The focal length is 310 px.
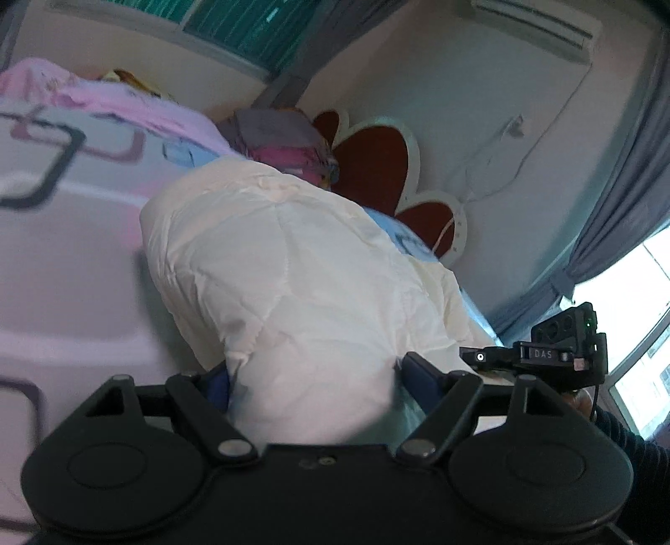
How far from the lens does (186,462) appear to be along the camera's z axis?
53mm

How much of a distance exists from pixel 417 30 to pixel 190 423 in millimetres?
2409

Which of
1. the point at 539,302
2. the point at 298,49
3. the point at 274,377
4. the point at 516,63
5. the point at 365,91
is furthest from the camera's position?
the point at 365,91

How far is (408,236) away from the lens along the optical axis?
3.508ft

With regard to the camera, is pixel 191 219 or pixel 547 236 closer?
pixel 191 219

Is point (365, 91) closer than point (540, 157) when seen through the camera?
No

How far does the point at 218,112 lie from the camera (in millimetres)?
1686

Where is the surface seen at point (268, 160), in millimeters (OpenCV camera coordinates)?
(-293, -592, 1410)

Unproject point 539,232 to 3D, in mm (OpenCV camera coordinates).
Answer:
(919, -221, 1119)

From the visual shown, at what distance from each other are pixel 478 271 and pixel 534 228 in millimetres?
331

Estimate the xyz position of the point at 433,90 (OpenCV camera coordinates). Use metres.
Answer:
(0.611, -1.121, 1.492)

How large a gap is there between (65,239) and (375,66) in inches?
88.64

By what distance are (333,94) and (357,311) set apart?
7.418ft

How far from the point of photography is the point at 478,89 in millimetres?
1302

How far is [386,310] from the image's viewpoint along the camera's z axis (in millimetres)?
167

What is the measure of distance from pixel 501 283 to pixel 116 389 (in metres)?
1.416

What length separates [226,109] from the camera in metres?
1.700

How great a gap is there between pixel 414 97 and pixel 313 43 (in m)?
0.723

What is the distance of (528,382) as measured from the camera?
8.1cm

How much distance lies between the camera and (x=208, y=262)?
151 millimetres

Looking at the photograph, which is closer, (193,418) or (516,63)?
(193,418)

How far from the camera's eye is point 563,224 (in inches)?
41.26

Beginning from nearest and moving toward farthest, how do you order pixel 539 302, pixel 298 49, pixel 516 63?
pixel 539 302, pixel 516 63, pixel 298 49
